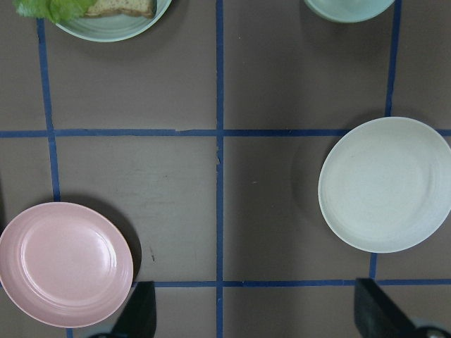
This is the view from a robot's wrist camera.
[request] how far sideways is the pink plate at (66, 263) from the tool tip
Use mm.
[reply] 264 mm left.
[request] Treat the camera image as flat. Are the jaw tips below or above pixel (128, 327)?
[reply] In the camera image, the jaw tips are above pixel (128, 327).
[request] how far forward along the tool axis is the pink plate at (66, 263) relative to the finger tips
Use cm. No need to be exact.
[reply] Around 33 cm forward.
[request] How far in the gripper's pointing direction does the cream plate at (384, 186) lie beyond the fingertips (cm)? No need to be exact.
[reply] Estimated 33 cm.
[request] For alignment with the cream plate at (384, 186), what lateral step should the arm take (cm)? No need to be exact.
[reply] Just about 22 cm right.
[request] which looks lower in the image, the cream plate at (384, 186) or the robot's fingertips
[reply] In the image, the robot's fingertips appear lower than the cream plate at (384, 186).
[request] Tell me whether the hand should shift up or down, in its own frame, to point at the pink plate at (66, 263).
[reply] Shift down.
